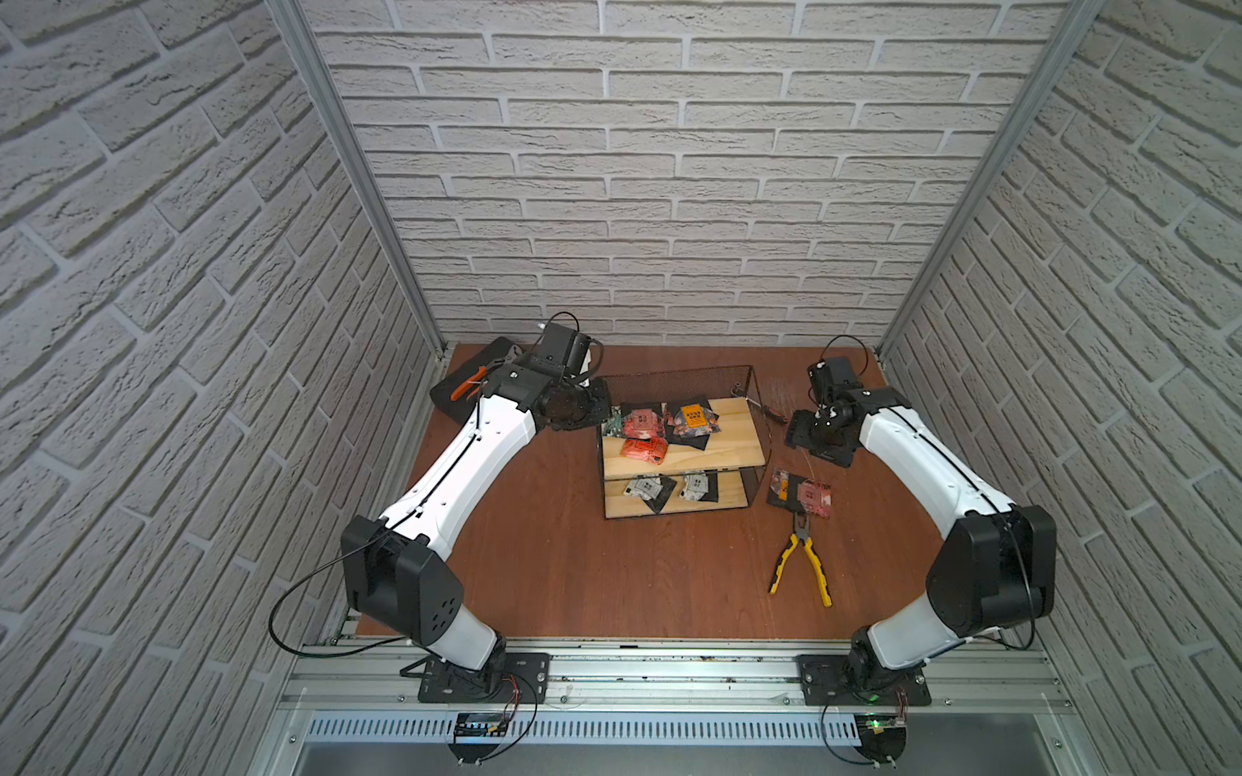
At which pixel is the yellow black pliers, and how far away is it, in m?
(801, 520), 0.923 m
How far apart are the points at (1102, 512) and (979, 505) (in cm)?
39.6
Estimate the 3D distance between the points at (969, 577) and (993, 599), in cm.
4.5
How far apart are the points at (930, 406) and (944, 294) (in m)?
0.253
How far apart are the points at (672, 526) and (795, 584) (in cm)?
24.6
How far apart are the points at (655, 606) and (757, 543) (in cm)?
23.0
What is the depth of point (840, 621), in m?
0.824
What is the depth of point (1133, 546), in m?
0.637
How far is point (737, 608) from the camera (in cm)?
83.3
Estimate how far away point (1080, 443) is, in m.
0.712
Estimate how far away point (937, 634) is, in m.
0.533
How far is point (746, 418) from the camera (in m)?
0.882
